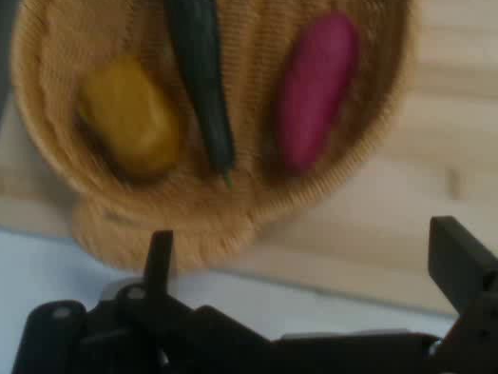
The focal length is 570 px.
Estimate the camera's range to the cucumber. [centimetres] No need to be exact. Format: JSON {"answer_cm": 36}
I'd like the real length of the sweet potato, please. [centimetres] No need to be exact. Format: JSON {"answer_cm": 11}
In the actual world, the yellow vegetable at [129, 117] is how far from the sweet potato at [316, 89]? [centimetres] No need to be exact. Format: JSON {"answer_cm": 12}
Next: overall length of the yellow vegetable. [centimetres] No need to be exact. Format: JSON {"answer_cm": 8}
For my lab report, what is the width of the sweet potato? [centimetres] No need to be exact. Format: JSON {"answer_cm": 4}
Edge to edge, how wide is the yellow vegetable? [centimetres] No need to be exact. Format: JSON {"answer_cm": 5}
